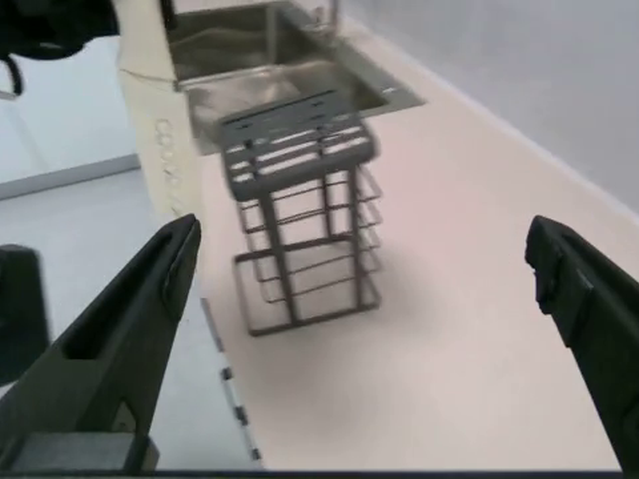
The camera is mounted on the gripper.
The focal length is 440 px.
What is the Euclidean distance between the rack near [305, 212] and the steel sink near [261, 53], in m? 0.804 m
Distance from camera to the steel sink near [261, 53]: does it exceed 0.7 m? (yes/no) Yes
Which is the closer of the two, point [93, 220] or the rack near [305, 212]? The rack near [305, 212]
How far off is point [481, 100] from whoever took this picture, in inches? 30.7 in
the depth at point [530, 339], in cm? 41.6 cm
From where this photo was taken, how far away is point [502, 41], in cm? 71.4 cm
